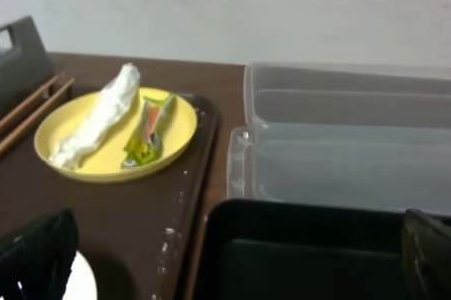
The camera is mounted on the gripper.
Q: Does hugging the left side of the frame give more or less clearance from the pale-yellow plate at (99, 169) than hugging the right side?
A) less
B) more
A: A
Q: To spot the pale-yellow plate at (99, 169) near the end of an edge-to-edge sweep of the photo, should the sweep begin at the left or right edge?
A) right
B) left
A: A
